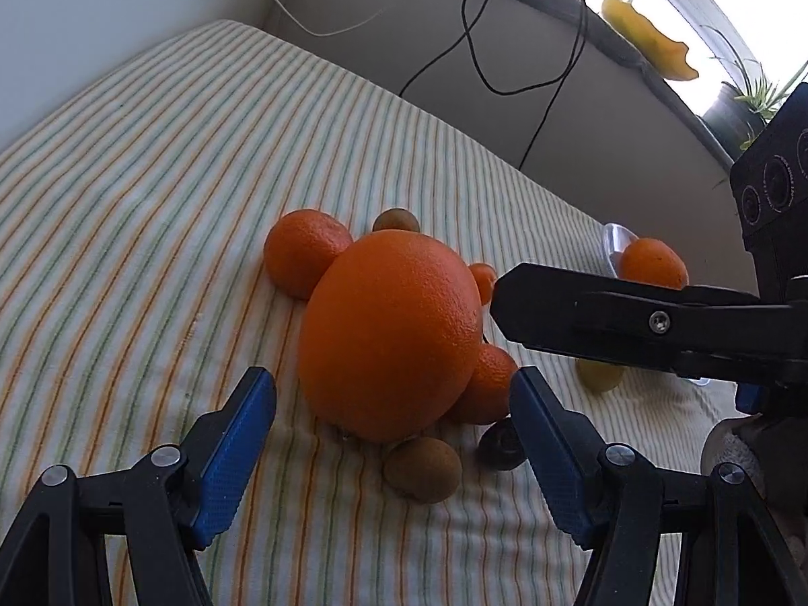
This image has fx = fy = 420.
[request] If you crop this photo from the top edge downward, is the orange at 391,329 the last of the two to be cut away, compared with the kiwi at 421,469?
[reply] No
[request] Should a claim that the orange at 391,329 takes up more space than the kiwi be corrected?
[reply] No
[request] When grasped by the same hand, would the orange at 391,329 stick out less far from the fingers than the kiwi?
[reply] No
